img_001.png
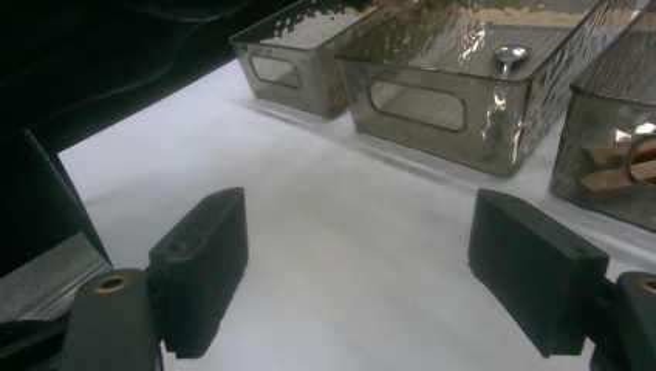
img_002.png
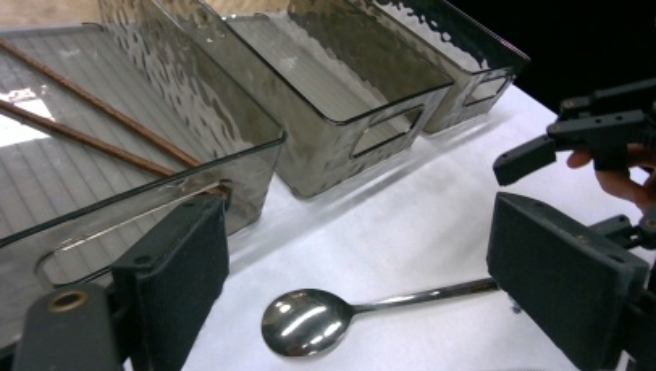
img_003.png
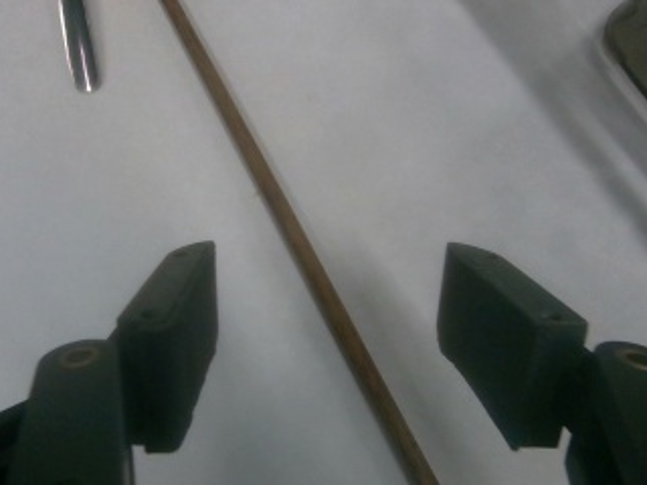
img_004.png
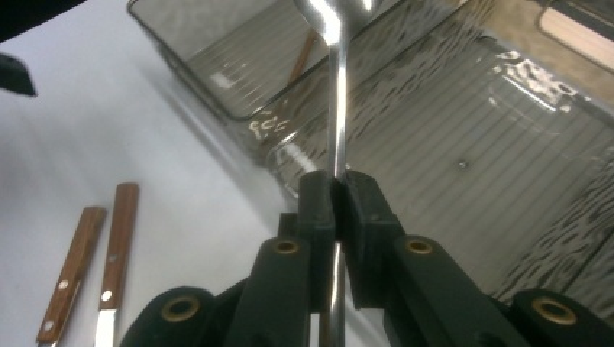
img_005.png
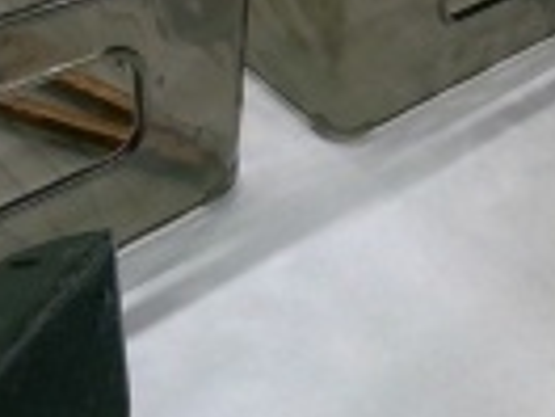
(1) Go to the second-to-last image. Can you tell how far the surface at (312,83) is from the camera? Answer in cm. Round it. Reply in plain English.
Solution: It's about 22 centimeters away.
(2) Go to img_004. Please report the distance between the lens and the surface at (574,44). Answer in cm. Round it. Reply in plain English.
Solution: 26 centimeters or so.
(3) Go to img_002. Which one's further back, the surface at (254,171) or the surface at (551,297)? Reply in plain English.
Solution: Probably the surface at (254,171).
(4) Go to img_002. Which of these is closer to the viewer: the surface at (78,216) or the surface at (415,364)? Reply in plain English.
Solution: The surface at (78,216) is the nearer one.
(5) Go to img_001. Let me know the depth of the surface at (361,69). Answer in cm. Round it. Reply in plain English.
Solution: Approximately 27 centimeters.
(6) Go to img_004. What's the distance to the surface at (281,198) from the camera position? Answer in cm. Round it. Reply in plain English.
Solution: About 25 centimeters.
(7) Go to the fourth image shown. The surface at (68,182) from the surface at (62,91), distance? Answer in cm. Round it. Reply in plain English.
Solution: Best guess: 10 centimeters.
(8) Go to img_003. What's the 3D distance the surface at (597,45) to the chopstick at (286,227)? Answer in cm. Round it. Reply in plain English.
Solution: approx 12 centimeters
